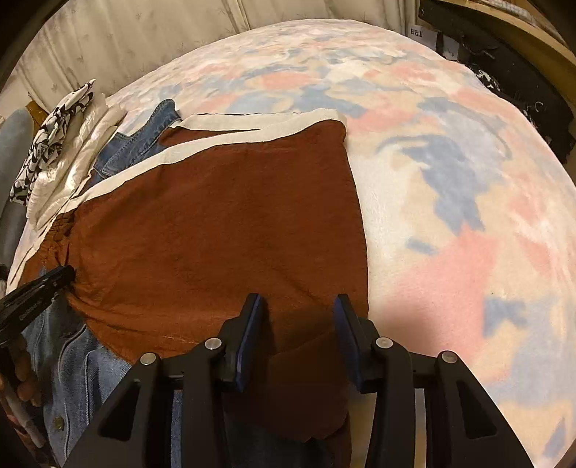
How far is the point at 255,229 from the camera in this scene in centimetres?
18.7

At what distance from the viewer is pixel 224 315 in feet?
0.477

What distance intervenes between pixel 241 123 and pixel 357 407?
33.7 cm

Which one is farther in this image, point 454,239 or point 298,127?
point 298,127

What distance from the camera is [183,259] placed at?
17.6 cm

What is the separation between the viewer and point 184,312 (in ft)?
0.487

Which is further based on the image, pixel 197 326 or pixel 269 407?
pixel 197 326

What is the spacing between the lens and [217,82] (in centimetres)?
40.8

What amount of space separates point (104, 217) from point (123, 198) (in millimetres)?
34

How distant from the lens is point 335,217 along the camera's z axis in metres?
0.190

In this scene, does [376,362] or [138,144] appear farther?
[138,144]

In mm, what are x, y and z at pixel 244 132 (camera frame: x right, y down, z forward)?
(-54, -125, 258)

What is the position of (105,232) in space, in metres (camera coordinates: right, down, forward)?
(-0.211, -0.005, 0.199)

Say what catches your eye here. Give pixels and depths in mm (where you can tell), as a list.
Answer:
- brown sleeve (214, 229): 189 mm
- pastel floral blanket (451, 200)

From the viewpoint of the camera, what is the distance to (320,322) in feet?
0.462

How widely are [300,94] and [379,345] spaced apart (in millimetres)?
379

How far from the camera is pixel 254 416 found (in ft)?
0.311

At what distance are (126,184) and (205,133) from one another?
12.8 cm
